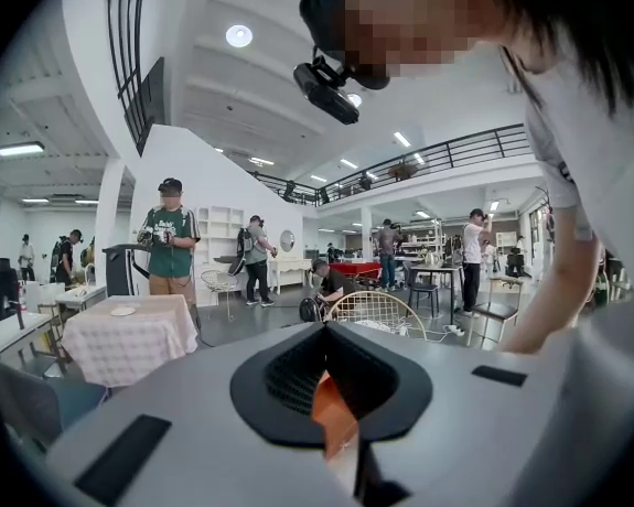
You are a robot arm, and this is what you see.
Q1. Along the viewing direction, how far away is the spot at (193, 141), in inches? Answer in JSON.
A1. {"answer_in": 101.5}

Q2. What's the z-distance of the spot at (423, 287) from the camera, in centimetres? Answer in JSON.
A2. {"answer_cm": 228.5}

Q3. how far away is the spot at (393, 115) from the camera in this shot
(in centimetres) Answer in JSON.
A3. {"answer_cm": 407.9}

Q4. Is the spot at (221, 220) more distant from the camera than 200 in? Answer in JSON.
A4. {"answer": false}

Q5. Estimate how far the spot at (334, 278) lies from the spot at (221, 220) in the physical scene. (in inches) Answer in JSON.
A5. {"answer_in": 102.1}

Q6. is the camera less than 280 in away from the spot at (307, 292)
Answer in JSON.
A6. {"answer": true}

